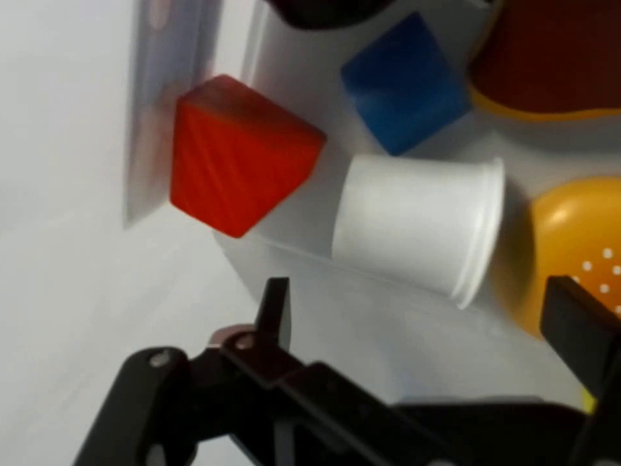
true width of the blue cylinder @ 403,85: 2.9 centimeters
required jaw opening for the white cup @ 421,206: 4.7 centimeters
the red block @ 246,146 grip opening: 3.6 centimeters
